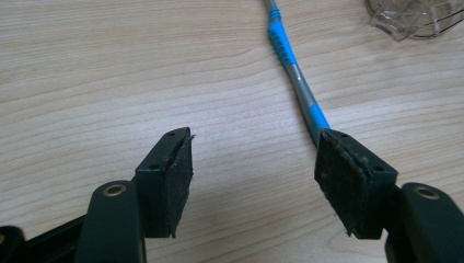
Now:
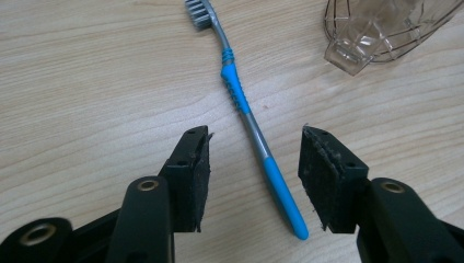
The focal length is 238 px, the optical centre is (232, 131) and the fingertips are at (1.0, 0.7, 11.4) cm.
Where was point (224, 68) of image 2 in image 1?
[272, 24]
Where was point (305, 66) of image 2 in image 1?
[347, 34]
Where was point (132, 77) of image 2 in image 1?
[180, 26]
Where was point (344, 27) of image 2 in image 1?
[387, 1]
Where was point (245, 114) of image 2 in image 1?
[291, 65]
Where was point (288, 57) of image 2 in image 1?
[331, 25]
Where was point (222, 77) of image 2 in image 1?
[269, 32]
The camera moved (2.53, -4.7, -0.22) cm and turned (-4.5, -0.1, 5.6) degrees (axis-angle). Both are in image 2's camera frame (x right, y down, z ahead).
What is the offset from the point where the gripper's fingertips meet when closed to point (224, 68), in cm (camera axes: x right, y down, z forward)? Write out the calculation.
In image 1: (272, 24)
Lens distortion: small
Corrected for the turn = (272, 24) rotated by (4.5, 0.1, -5.6) degrees = (262, -3)
Parallax in y = -3 - 68 = -71 px
Pixels from centre = -3 - 131 = -134 px
Depth = (focal length · move down - pixels from centre · move ahead) / parallax = (238 · (-4.7) - (-134) · (-0.22)) / (-71) = (-1118.6 - 29.48) / (-71) = -1148.08 / (-71) = 16.2 cm
Right of the camera = (x - centre x) · depth / focal length = (224 - 232) · 16.2 / 238 = -0.5 cm
Down from the camera = (y - centre y) · depth / focal length = (68 - 131) · 16.2 / 238 = -4.3 cm
Offset = (right, down, depth) - fingertips = (-0.5, -4.3, 16.2) - (1.0, 0.7, 11.4) = (-1.5, -5.0, 4.8) cm
Between the fingers? no
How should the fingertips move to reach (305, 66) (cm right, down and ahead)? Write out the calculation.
In image 1: (347, 34)
Lens distortion: small
Corrected for the turn = (347, 34) rotated by (4.5, 0.1, -5.6) degrees = (341, 0)
Parallax in y = 0 - 66 = -66 px
Pixels from centre = 0 - 131 = -131 px
Depth = (focal length · move down - pixels from centre · move ahead) / parallax = (238 · (-4.7) - (-131) · (-0.22)) / (-66) = (-1118.6 - 28.82) / (-66) = -1147.42 / (-66) = 17.4 cm
Right of the camera = (x - centre x) · depth / focal length = (305 - 232) · 17.4 / 238 = 5.3 cm
Down from the camera = (y - centre y) · depth / focal length = (66 - 131) · 17.4 / 238 = -4.8 cm
Offset = (right, down, depth) - fingertips = (5.3, -4.8, 17.4) - (1.0, 0.7, 11.4) = (4.3, -5.5, 6.0) cm
Between the fingers? no
